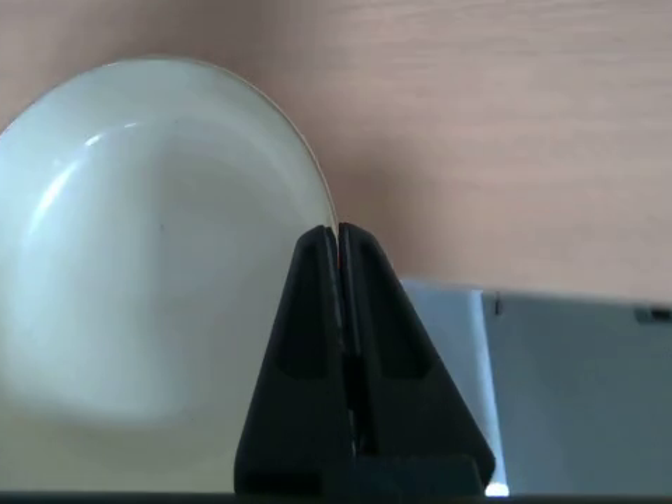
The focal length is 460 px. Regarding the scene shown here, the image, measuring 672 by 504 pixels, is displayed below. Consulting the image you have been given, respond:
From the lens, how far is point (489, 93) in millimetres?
181

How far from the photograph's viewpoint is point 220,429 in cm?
15.4

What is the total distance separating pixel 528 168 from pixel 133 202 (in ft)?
0.493

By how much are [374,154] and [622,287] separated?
9.9 cm

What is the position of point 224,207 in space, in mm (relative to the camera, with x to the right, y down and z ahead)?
(-42, -17, 169)

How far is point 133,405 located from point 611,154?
0.642 feet

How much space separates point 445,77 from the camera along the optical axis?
183 millimetres

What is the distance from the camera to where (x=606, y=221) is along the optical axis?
0.554 ft

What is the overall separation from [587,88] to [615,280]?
0.237 ft

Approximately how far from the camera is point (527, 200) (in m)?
0.172

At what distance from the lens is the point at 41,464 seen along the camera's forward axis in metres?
0.145

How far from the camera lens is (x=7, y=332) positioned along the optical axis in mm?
160

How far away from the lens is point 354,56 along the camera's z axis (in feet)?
0.616

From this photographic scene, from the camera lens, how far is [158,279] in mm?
171

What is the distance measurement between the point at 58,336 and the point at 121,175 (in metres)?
0.066

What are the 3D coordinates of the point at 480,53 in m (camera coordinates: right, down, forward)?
(0.057, -0.078, 0.184)

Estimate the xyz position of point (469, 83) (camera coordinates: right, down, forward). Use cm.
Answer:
(5.2, -6.6, 18.2)

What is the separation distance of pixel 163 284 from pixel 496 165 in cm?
13.3
